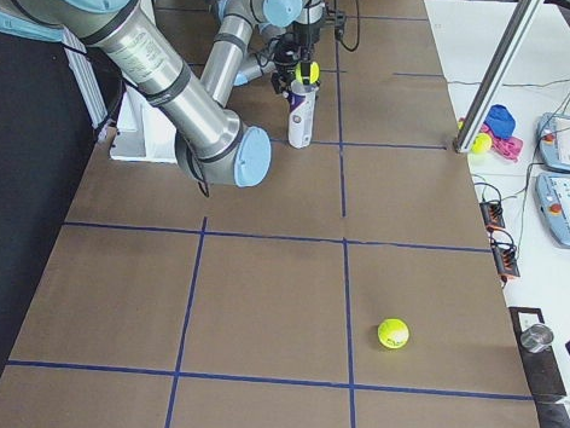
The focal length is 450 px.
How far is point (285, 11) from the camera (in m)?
0.965
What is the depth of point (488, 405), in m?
0.979
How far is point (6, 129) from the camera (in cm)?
109.7
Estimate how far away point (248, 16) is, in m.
1.039
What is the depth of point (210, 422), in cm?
95.9
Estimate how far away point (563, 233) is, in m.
1.348
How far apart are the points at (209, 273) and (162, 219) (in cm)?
23.2
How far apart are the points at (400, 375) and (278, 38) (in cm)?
100.5
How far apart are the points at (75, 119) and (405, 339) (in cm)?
122.5
